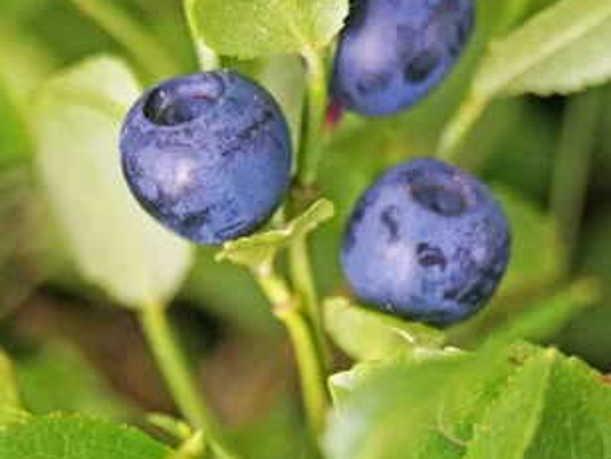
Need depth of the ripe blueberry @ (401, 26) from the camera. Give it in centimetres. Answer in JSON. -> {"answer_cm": 8.5}
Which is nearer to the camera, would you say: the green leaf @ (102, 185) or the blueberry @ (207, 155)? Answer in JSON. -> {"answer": "blueberry"}
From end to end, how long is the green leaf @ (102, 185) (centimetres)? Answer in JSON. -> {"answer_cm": 1.4}
